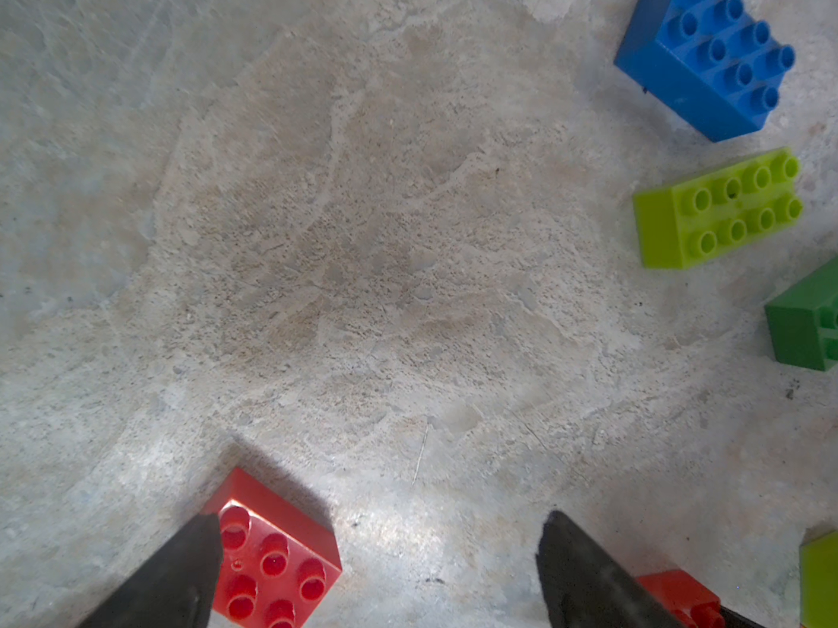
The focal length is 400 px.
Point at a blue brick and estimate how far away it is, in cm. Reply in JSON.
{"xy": [706, 56], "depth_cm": 14.6}
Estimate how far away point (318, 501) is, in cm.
14.8
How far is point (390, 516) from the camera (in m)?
0.16
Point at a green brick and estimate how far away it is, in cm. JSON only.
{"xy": [702, 217], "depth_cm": 15.7}
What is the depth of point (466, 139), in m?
0.15
